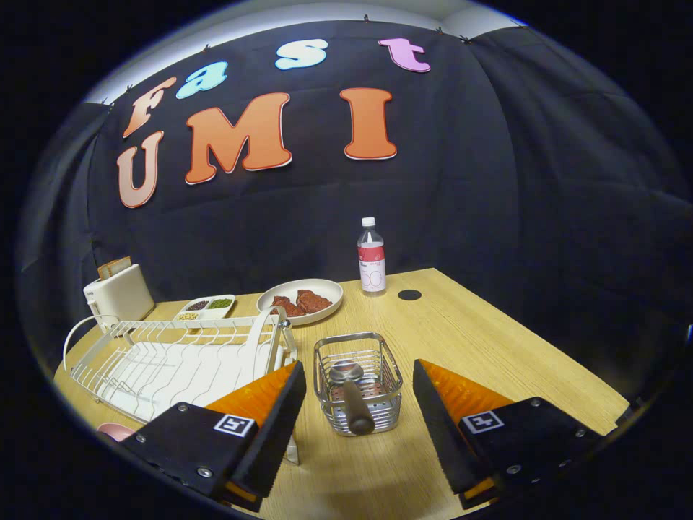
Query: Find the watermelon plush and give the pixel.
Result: not in frame
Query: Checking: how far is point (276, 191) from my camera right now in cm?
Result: 62.0
